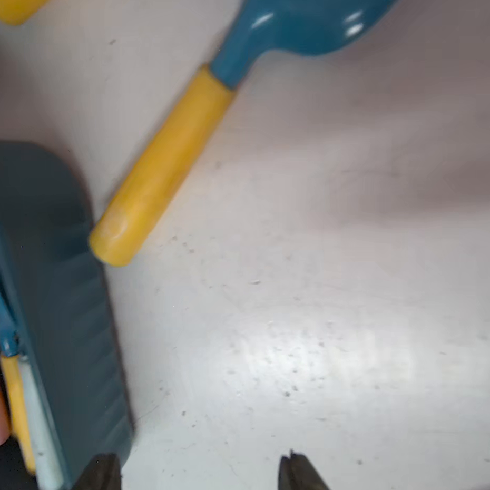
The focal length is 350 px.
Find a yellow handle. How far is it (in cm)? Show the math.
Position in the image: (147, 190)
Edges: (101, 260), (220, 82)
Span in the image = √((220 − 101)² + (260 − 82)²) = 214 px
Physical span ≈ 9.7 cm
Distance = focal length × physical span / span in the image = 350 × 9.7 / 214 = 15.9 cm
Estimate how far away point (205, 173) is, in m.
0.166
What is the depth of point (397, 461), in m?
0.167
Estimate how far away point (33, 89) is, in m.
0.200
